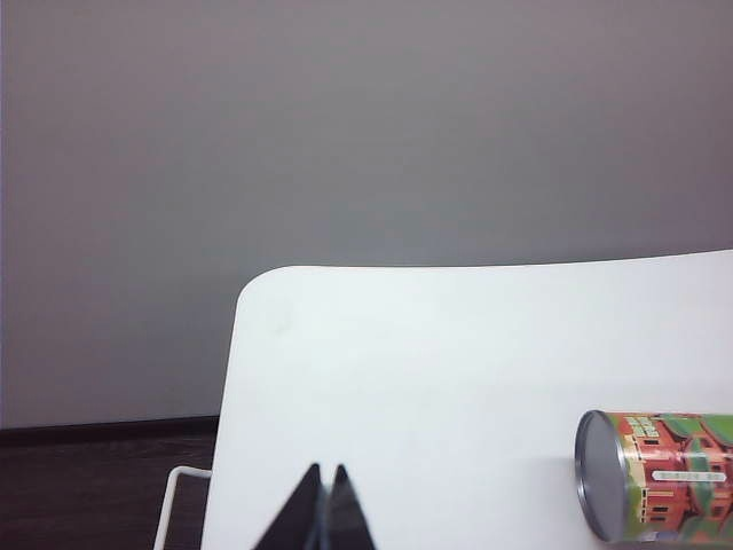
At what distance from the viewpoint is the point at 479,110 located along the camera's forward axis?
0.715 meters

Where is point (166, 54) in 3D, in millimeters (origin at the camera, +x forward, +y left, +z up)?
(628, 252, 267)

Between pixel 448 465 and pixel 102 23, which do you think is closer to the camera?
pixel 448 465

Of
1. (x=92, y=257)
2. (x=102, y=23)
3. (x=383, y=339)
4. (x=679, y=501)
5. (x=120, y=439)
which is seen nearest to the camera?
(x=679, y=501)

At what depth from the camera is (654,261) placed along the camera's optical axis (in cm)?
49.0

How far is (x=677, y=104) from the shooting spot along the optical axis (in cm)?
73.9

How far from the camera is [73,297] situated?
85.7 centimetres

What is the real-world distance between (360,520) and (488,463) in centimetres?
25.4

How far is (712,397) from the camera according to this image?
0.358m

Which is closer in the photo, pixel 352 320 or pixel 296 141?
pixel 352 320

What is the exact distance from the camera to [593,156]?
78.0 centimetres

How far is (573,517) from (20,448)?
47.38 inches

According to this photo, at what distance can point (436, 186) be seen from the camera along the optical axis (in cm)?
78.6

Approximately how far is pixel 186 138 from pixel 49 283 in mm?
358

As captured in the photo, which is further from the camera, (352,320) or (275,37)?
(275,37)

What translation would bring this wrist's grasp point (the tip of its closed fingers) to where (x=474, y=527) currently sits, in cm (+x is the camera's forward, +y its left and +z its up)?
(18.8, -6.3, -9.8)

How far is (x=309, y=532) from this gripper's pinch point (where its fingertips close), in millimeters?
15

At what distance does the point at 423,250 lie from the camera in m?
0.865

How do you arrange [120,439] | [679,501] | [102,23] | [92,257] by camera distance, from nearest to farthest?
1. [679,501]
2. [102,23]
3. [92,257]
4. [120,439]

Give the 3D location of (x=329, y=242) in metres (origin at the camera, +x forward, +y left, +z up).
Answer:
(0.835, 0.076, 0.055)

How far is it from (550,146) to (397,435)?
573mm

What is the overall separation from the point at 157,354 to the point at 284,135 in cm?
50.4

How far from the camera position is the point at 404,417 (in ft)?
1.119

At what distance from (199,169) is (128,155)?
0.091 m

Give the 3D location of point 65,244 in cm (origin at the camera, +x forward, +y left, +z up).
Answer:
(78.9, 46.8, 4.8)

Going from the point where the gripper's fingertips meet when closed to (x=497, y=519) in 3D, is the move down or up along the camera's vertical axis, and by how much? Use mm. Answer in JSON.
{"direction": "down", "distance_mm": 96}

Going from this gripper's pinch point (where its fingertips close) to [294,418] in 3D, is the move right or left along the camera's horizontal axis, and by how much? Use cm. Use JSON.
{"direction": "left", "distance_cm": 4.4}
